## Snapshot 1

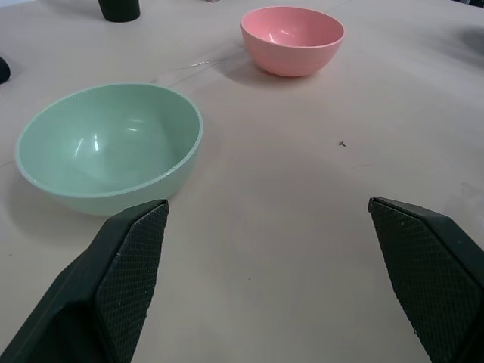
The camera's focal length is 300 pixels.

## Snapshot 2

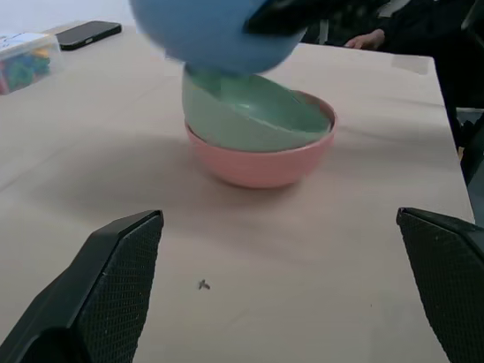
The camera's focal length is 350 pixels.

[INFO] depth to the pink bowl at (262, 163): 10.7 in
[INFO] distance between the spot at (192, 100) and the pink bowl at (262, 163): 3.0 in
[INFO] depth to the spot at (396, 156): 14.7 in
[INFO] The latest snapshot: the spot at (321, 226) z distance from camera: 11.1 in
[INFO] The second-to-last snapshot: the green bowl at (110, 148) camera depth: 11.0 in
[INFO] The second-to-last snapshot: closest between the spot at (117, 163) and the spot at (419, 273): the spot at (419, 273)
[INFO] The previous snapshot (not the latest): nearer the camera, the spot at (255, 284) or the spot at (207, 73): the spot at (255, 284)
